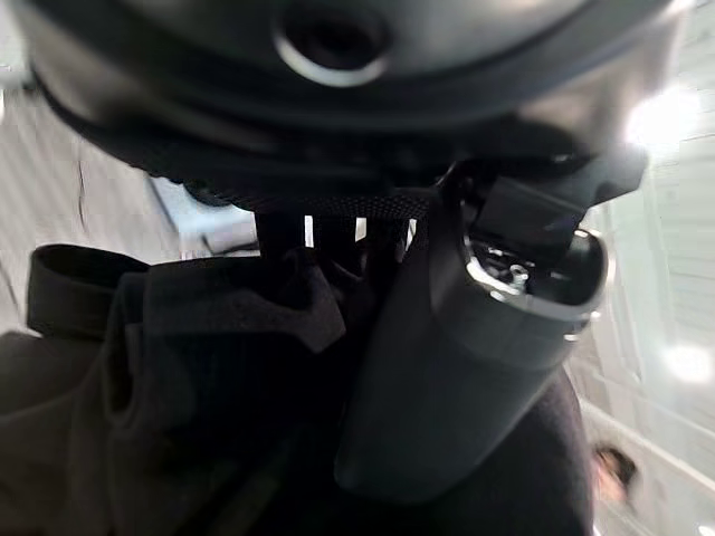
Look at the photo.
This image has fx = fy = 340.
Which lies at the greater depth: the surface at (416, 160) or the surface at (495, 457)? Reply in plain English.
The surface at (495, 457) is further away.

Please compute the straight-line distance between the surface at (365, 373) and the surface at (495, 457). Reply in plain English.
About 4 cm apart.

Between the surface at (247, 193) and the surface at (154, 442), how far is it? Reply in plain English.
approx 6 cm

What is the distance between the camera and the surface at (365, 373)? Reply in plain English.
It's roughly 8 cm from the lens.

How far from the camera would you say the surface at (154, 442) is? Reply in plain English.
It's roughly 8 cm from the lens.

What depth would a depth sensor at the camera report for the surface at (184, 383)? Reply in plain English.
Somewhere near 8 cm.

How far away does the surface at (247, 193) sit from the point where this was shot? Reply in plain English.
Roughly 7 cm.

Find the distance between the surface at (416, 160) and the surface at (353, 405). Reply in plain English.
Just about 5 cm.

